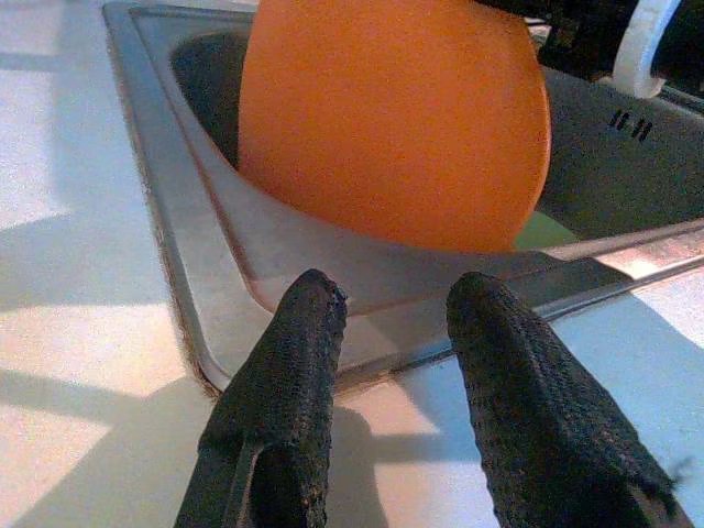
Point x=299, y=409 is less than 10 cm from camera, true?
Yes
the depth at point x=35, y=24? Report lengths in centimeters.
33.4 cm
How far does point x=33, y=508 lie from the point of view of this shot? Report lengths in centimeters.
9.4 cm
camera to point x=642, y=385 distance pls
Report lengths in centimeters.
15.0 cm
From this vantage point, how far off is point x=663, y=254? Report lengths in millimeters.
204 mm
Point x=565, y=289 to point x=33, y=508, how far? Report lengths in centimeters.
17.3 cm
